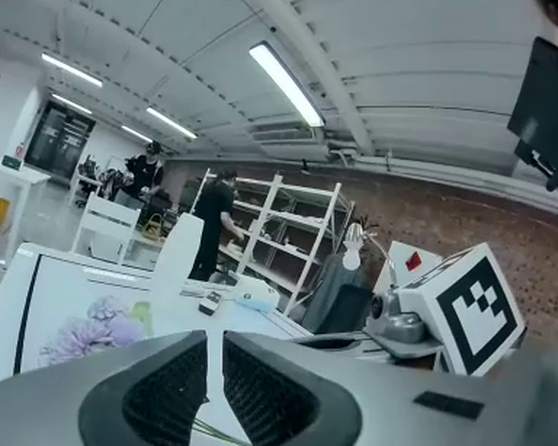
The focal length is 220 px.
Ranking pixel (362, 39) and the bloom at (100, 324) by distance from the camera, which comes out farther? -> pixel (362, 39)
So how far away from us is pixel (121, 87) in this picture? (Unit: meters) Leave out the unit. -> 3.33
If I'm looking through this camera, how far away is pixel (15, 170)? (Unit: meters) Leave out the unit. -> 0.84
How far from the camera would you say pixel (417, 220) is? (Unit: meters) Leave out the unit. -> 2.76
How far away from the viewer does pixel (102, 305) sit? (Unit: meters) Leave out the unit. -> 0.17
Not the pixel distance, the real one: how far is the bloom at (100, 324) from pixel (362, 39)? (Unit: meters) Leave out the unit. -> 2.45
